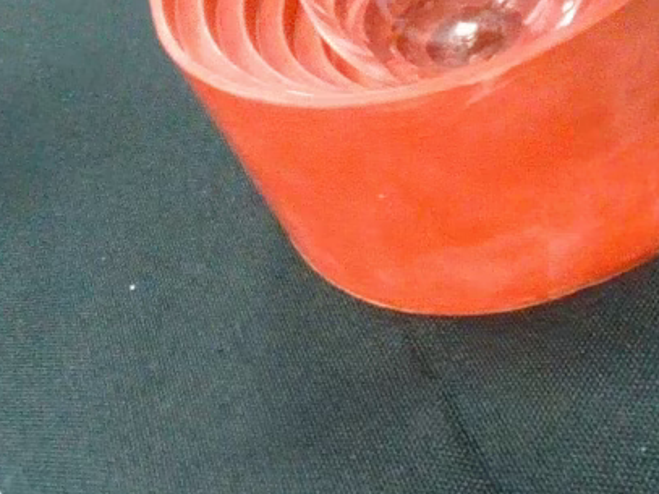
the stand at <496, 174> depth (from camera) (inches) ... 5.3
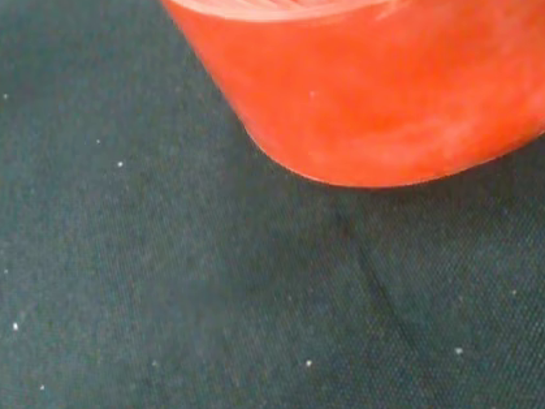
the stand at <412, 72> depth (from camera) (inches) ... 5.3
